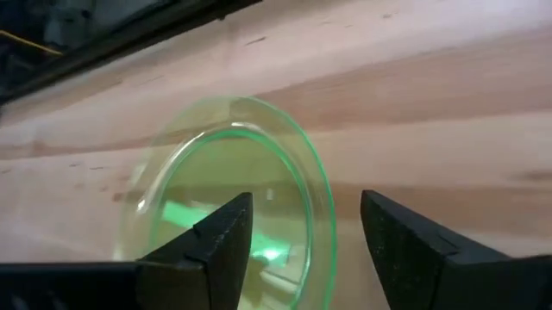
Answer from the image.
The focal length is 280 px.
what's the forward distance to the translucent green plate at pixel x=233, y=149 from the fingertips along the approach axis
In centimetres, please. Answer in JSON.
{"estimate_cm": 6.6}
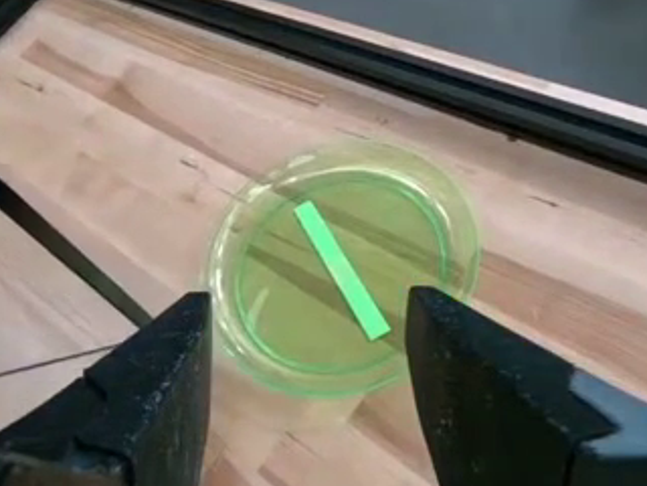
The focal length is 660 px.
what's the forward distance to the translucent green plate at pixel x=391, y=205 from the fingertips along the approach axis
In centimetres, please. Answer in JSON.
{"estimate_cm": 26.2}
